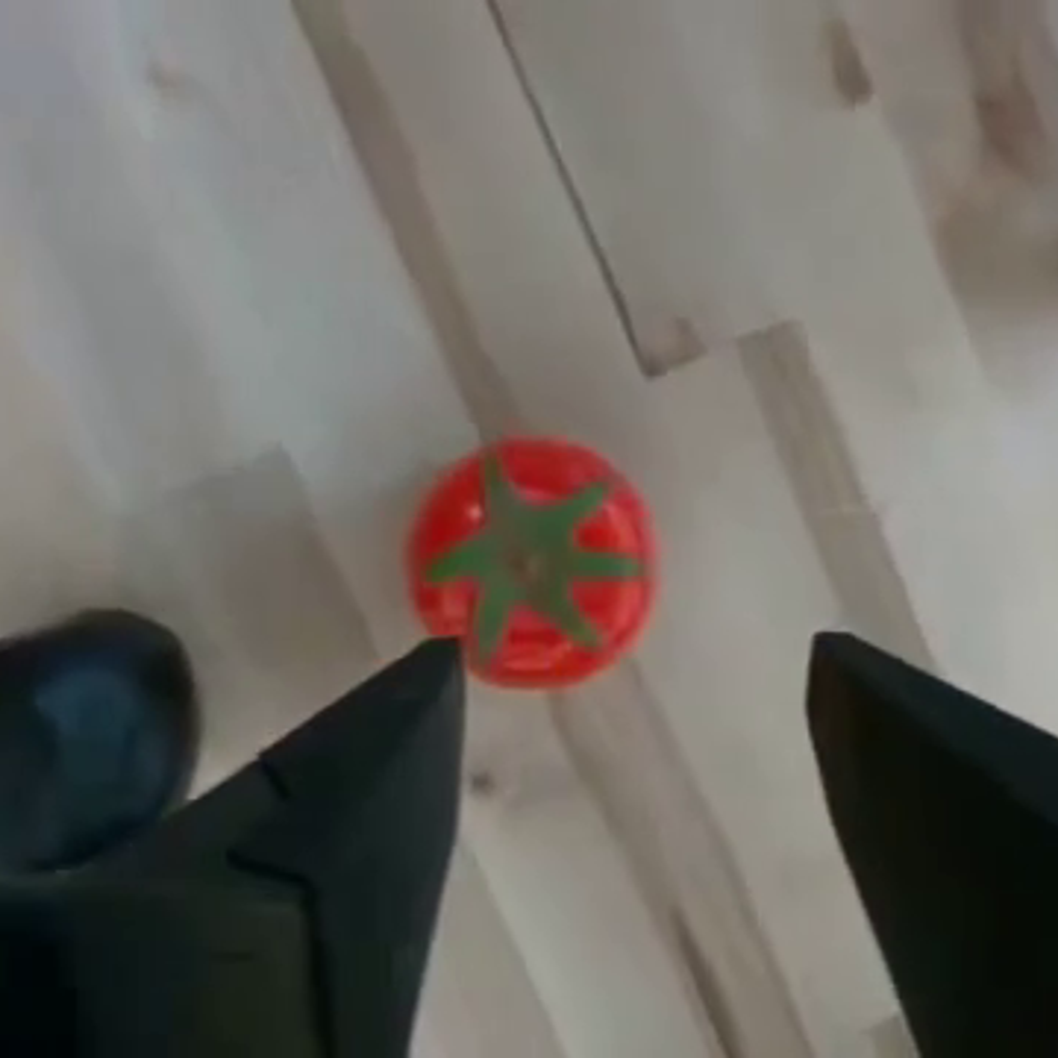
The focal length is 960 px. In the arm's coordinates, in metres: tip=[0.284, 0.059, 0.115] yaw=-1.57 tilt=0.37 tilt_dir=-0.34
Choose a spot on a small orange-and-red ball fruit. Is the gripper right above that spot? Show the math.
Small orange-and-red ball fruit: at (530, 556)
Spot straight below the gripper: (571, 611)
Gap right in the image ≈ -0.008 m
Gap up in the image ≈ 0.011 m
Image right, in the arm's axes = (cos(yaw), sin(yaw)) = (cos(-1.57), sin(-1.57)) = (0.001, -1.000)
Image up, in the arm's axes = (-sin(yaw), cos(yaw)) = (1.000, 0.001)
Move = gap right * image right + gap up * image up = -0.008 * (0.001, -1.000) + 0.011 * (1.000, 0.001) = (0.011, 0.008) m
New position = tip + move = (0.284, 0.059) + (0.011, 0.008) = (0.295, 0.067) m
Distance to move = sqrt(0.011^2 + 0.008^2) = 0.014 m
Lined up (within 0.02 m)? 0.014 < 0.02, so yes
